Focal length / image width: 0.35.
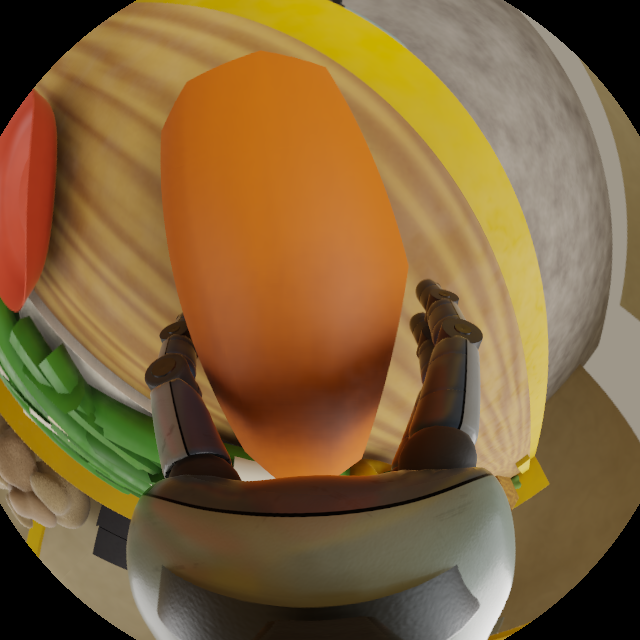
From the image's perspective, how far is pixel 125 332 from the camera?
17.2cm

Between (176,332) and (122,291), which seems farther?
(122,291)

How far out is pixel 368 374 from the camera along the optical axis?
0.07 meters

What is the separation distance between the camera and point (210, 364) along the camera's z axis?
0.225ft

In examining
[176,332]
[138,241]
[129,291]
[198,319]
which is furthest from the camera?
[129,291]

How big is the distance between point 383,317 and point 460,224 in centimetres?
14.5

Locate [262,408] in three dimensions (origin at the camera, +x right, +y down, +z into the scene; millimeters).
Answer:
(-18, 28, 66)

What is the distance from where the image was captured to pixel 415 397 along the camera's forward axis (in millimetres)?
242

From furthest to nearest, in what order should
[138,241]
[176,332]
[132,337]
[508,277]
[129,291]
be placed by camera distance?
[508,277], [132,337], [129,291], [138,241], [176,332]

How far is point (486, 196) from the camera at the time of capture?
0.18 m

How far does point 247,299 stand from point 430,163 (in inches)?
6.34

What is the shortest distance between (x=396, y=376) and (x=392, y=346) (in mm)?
164

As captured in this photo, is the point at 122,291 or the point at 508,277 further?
the point at 508,277

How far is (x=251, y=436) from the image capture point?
8.2 centimetres

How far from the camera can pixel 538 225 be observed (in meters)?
0.90

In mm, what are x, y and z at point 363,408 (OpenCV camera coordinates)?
(17, 35, 82)

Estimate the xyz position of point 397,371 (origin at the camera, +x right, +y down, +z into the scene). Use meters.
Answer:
(0.080, 0.053, 0.216)

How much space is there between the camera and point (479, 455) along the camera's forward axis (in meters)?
0.44

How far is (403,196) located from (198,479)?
17.7 centimetres

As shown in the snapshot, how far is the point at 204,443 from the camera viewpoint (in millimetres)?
49

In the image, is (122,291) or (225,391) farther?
(122,291)

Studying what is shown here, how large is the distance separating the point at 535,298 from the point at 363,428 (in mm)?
395

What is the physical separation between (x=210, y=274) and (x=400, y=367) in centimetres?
20.7
